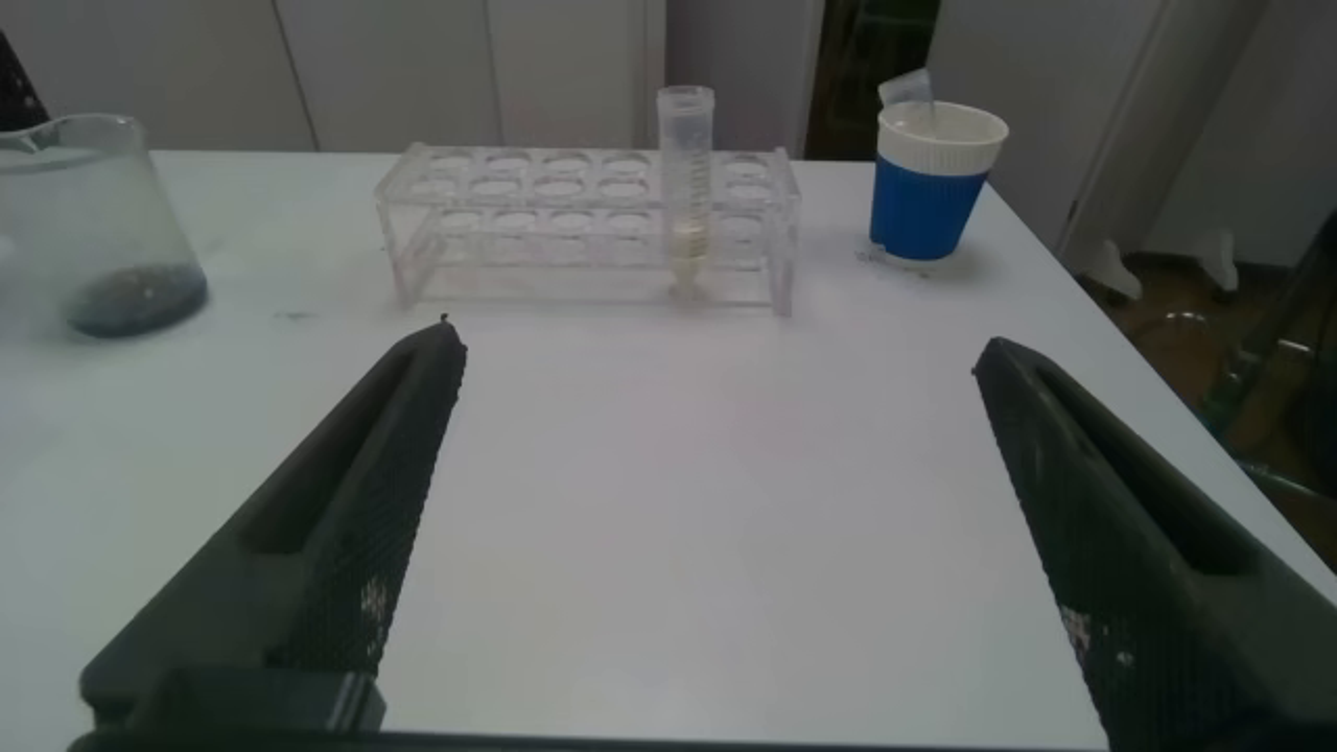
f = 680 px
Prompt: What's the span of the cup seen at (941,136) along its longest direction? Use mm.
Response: 100 mm

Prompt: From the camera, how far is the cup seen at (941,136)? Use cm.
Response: 43.5 cm

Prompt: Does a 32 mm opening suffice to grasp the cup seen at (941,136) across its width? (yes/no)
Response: no

